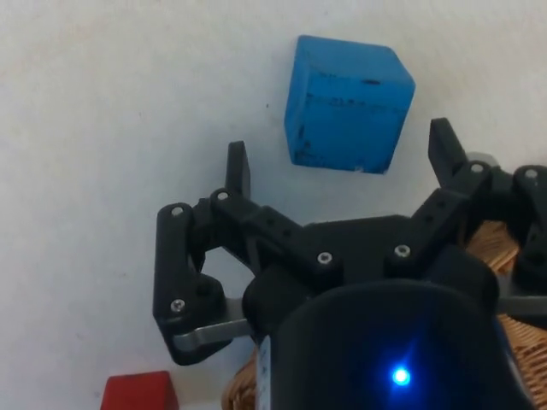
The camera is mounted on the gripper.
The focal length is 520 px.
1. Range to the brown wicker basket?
Roughly 0.301 m
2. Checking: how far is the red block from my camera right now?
Roughly 0.404 m
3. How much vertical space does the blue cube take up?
Roughly 0.051 m
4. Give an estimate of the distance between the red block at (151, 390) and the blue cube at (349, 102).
Roughly 0.282 m
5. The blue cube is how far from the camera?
Roughly 0.237 m
